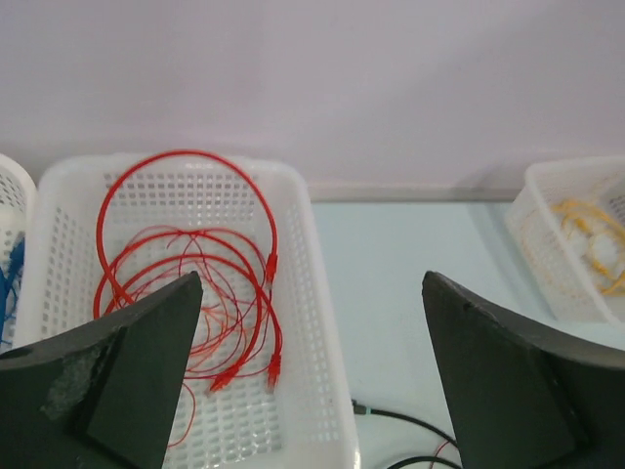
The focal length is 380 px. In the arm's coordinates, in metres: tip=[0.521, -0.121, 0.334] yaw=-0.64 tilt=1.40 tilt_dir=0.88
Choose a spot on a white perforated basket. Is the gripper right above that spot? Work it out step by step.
White perforated basket: at (18, 191)
Where the gripper would land: (234, 390)
Offset right in the image ≈ -0.242 m
Offset up in the image ≈ 0.175 m
Image right, in the arm's axes = (cos(yaw), sin(yaw)) = (cos(-0.64), sin(-0.64)) = (0.802, -0.597)
Image up, in the arm's axes = (-sin(yaw), cos(yaw)) = (0.597, 0.802)
Move = offset right · image right + offset up · image up = -0.242 · (0.802, -0.597) + 0.175 · (0.597, 0.802) = (-0.090, 0.285) m
Target = tip + move = (0.521, -0.121) + (-0.090, 0.285) = (0.431, 0.164) m
Distance to move = √((-0.090)² + 0.285²) = 0.299 m
Lined up (within 0.02 m)? 0.299 ≥ 0.02, so no
